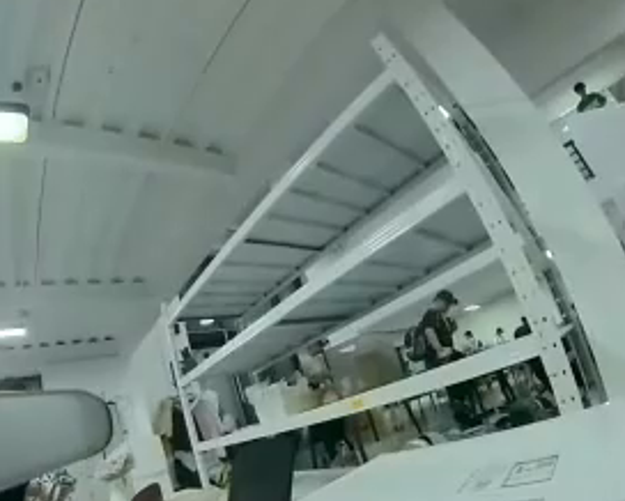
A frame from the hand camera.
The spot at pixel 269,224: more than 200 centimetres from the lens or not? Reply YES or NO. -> NO.
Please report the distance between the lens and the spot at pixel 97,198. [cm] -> 230 centimetres.
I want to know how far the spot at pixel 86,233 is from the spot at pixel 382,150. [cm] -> 239 centimetres.
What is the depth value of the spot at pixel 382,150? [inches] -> 53 inches.
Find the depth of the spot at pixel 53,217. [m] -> 2.23 metres.
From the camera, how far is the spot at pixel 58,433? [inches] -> 3 inches.
